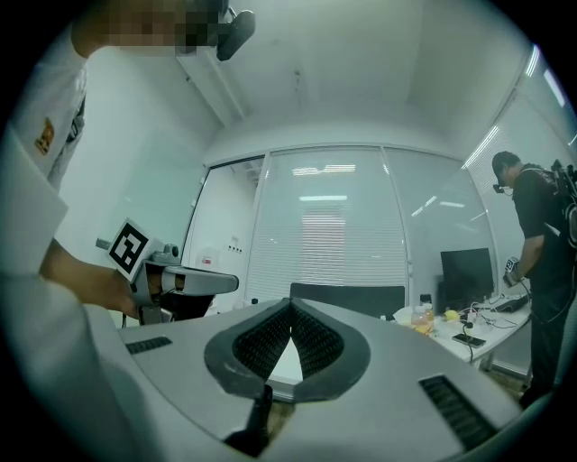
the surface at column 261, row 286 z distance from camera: 100 cm.
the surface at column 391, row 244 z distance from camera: 90 cm.
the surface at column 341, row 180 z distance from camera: 117 cm.
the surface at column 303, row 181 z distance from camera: 125 cm.
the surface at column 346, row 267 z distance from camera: 92 cm.
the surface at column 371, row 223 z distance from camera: 99 cm.
